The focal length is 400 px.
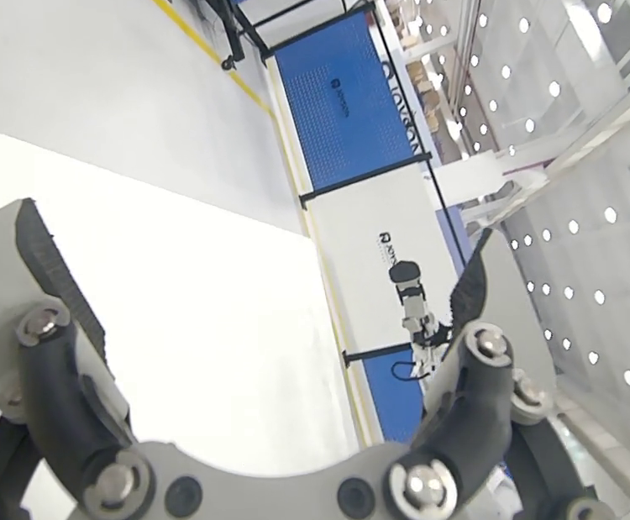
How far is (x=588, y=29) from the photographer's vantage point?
3.651 m

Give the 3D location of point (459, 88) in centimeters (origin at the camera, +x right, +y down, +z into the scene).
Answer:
(208.1, -245.7, 572.5)

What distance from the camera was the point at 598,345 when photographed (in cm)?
553.0

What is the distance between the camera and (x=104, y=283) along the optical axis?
292 millimetres

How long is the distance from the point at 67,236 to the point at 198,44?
246.9cm

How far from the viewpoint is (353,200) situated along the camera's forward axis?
11.672 feet

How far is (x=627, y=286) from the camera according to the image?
4.654 meters

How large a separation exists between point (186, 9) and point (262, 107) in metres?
1.099

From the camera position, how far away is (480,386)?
81 millimetres

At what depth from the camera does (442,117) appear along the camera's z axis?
572.1 centimetres

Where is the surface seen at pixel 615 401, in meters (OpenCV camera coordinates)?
(3.831, 1.795, 5.519)

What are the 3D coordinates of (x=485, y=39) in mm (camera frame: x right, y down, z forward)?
(2276, -2922, 5206)

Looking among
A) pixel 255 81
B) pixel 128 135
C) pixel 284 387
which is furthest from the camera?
pixel 255 81

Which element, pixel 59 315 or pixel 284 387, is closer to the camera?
pixel 59 315

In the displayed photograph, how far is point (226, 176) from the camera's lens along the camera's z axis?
2157 millimetres

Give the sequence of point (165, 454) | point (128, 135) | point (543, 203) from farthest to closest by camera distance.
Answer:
point (543, 203)
point (128, 135)
point (165, 454)

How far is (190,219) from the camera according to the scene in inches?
18.10

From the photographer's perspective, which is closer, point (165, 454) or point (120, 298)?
point (165, 454)

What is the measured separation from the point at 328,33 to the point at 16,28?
10.285ft

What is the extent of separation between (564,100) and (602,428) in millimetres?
4119

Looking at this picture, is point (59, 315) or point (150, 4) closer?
point (59, 315)

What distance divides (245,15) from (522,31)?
3.312 meters

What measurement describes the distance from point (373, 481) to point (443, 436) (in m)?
0.017
